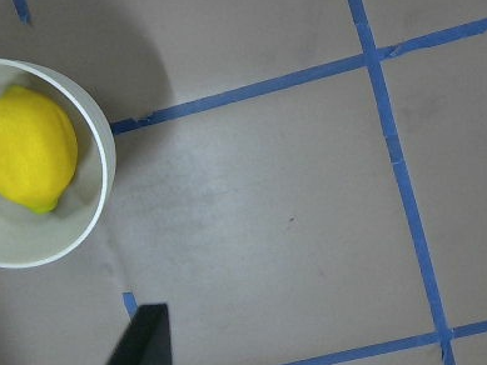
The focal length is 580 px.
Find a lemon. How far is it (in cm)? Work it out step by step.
Location: (26, 145)
Edges: (2, 195), (50, 99)
Size in pixels = √((50 − 2)² + (195 − 99)²) = 107 px
Real size ≈ 7.6 cm
Distance from the camera = focal length × real size / size in pixels = 580 × 7.6 / 107 = 41.2 cm
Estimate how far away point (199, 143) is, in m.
0.455
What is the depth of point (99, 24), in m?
0.441
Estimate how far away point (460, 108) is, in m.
0.436
